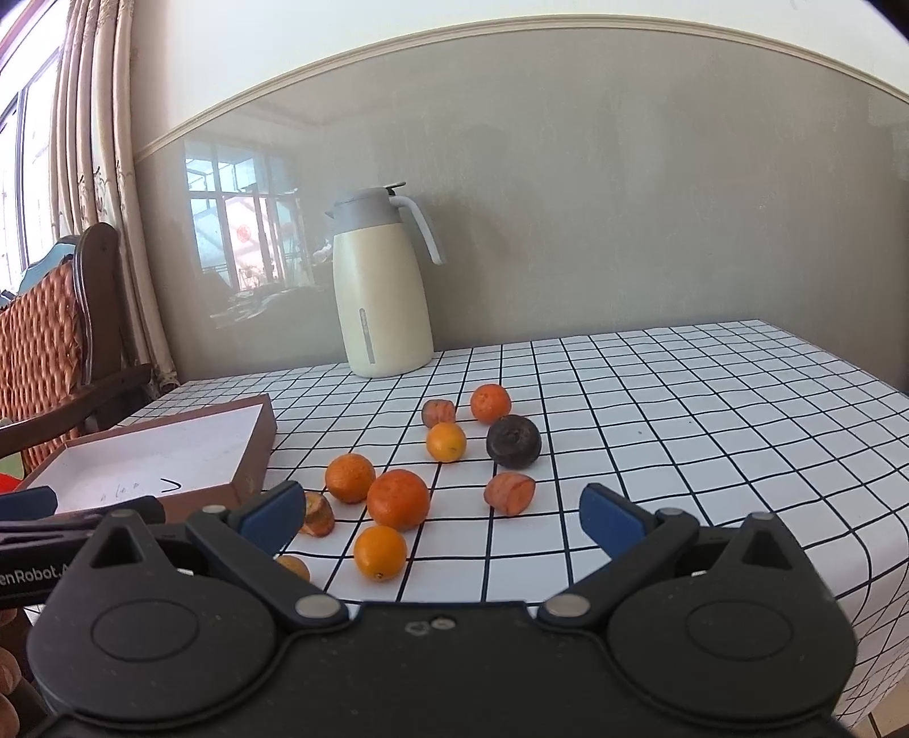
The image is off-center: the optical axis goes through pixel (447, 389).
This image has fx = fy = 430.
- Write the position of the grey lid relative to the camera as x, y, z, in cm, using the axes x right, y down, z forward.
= (-11.5, -24.4, 54.4)
